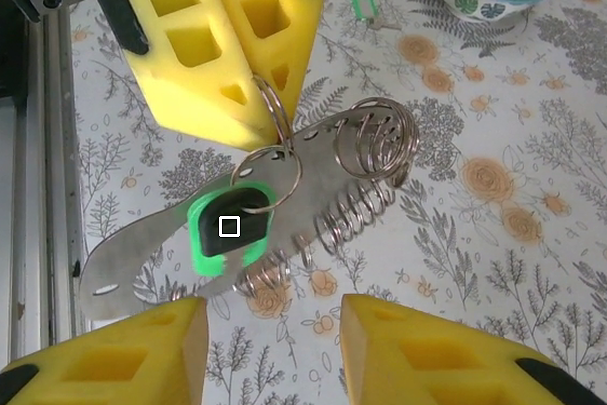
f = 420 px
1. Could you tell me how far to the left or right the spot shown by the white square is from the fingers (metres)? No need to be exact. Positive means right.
-0.01
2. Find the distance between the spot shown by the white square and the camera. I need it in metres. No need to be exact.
0.10
